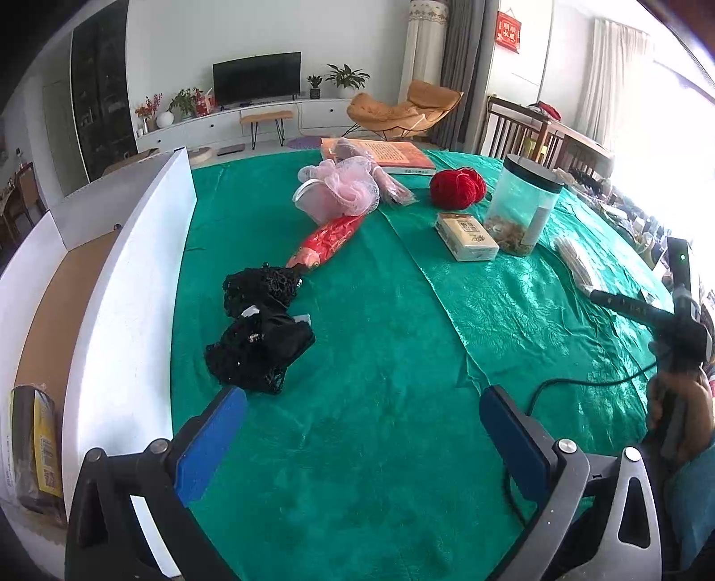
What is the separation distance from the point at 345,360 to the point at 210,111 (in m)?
2.977

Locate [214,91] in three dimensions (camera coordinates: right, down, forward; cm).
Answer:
(-145.3, -212.6, 178.8)

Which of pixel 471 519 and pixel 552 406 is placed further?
pixel 552 406

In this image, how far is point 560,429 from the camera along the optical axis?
0.172 meters

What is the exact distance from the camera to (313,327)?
230 millimetres

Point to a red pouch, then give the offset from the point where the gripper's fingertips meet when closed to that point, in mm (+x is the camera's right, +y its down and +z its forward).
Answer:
[329,238], offset (-33, -105, 142)

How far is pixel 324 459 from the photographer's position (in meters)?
0.159

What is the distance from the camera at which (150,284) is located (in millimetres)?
179

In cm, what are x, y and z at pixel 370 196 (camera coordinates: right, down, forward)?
(1.0, -12.5, 29.2)

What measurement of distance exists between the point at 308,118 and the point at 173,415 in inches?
112.38

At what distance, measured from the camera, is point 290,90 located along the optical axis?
2050 millimetres

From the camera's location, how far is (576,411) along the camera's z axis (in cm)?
18.1

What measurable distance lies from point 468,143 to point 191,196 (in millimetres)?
2688

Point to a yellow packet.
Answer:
(38, 446)

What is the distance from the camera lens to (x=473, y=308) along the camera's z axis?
0.844 ft

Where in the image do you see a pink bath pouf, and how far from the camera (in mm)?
(342, 188), 271 mm

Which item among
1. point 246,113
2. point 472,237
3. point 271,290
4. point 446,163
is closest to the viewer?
point 271,290

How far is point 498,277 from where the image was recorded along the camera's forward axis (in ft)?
0.957

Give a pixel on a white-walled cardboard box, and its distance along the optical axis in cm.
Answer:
(129,286), 14.0 cm

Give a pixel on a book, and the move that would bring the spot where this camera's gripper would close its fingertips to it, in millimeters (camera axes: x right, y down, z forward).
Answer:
(384,154), offset (45, -334, 350)

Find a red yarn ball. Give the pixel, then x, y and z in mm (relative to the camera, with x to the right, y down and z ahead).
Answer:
(458, 188), at (138, -171, 352)

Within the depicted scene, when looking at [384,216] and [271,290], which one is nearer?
[271,290]

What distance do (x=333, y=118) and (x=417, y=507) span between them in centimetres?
297.5
